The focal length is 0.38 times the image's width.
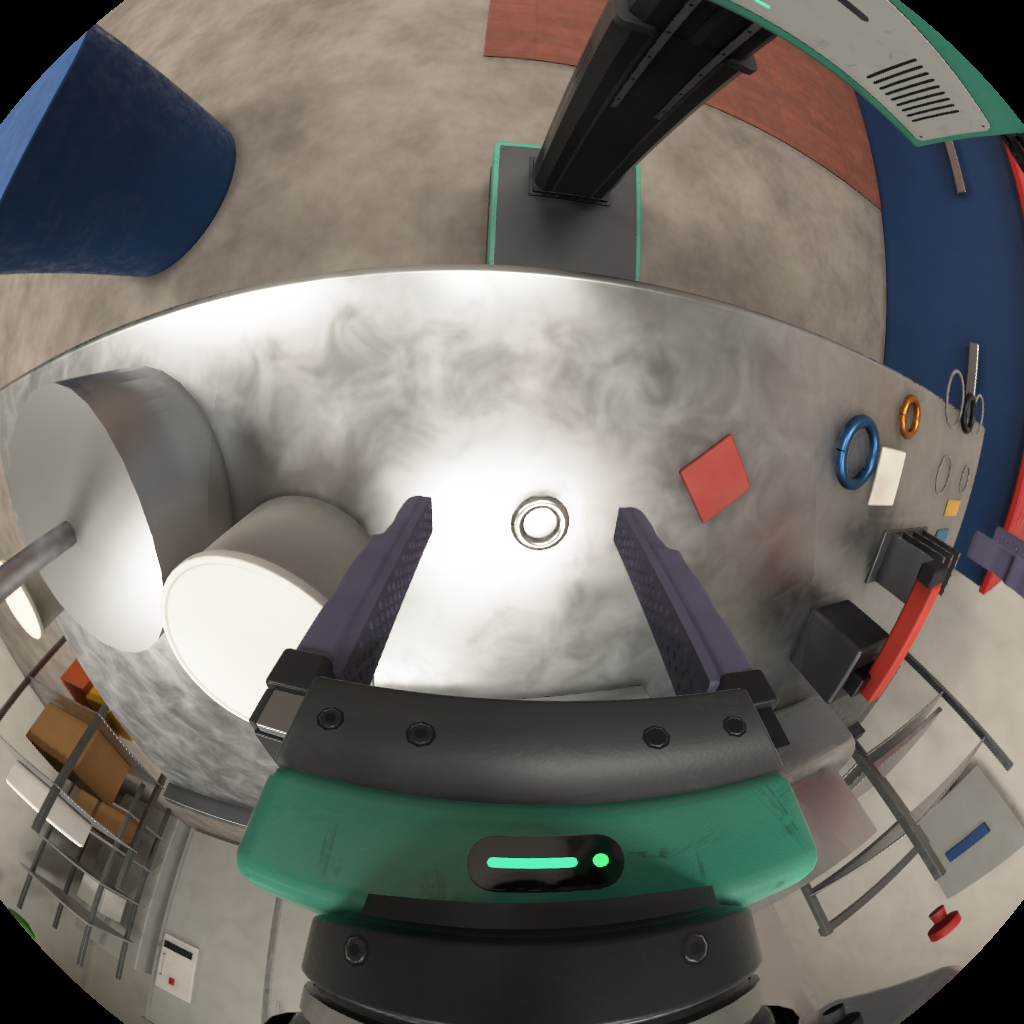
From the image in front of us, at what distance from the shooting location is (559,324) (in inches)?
11.26

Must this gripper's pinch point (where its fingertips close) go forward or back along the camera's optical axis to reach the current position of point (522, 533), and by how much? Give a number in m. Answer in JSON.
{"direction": "forward", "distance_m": 0.173}

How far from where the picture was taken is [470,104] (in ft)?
2.473

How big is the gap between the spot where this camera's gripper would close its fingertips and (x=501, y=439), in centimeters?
16.4

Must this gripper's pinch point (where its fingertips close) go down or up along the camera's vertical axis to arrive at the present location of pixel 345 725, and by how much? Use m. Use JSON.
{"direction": "down", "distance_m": 0.030}

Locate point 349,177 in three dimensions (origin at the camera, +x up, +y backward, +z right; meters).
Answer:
(1.059, -0.823, -0.514)

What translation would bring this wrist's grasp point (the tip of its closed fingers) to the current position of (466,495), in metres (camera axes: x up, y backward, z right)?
(0.017, -0.166, -0.045)

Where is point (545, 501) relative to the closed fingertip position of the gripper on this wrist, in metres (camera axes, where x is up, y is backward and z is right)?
(0.012, -0.164, 0.023)

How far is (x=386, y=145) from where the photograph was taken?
79.1cm

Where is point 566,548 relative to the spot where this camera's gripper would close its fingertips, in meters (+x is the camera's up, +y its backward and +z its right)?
(-0.032, -0.197, 0.046)

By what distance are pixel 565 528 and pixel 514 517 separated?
0.047 meters

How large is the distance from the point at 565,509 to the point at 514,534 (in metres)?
0.050

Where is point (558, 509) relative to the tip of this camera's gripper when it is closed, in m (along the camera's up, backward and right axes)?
(0.005, -0.167, 0.035)

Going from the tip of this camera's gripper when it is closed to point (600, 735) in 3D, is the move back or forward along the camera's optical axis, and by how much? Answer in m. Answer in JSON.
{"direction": "back", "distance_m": 0.116}

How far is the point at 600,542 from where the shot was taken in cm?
36.7

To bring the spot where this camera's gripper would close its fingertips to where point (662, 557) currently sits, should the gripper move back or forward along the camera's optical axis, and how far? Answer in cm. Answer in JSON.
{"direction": "back", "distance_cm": 4.4}

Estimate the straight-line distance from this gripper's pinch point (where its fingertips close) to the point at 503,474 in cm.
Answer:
16.6

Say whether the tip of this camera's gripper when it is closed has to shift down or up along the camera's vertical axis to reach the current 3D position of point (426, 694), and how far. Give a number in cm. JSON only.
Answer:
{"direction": "down", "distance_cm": 2.8}

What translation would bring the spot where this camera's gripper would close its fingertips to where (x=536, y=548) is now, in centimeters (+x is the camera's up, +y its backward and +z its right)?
(-3.0, -18.0, 1.7)

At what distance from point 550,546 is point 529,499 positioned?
49mm
